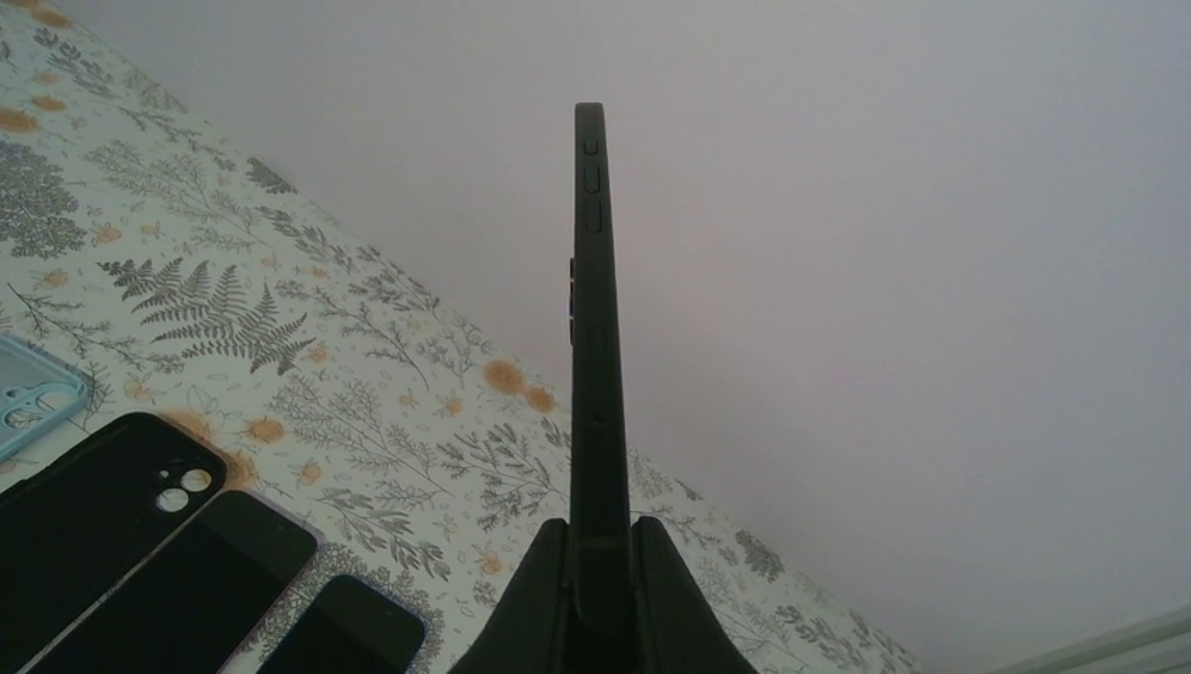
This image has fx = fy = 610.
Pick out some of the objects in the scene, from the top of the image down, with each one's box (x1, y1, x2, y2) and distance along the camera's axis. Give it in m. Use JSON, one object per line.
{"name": "light blue phone case", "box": [0, 334, 87, 461], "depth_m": 0.369}
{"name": "black phone case", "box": [0, 413, 226, 674], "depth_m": 0.330}

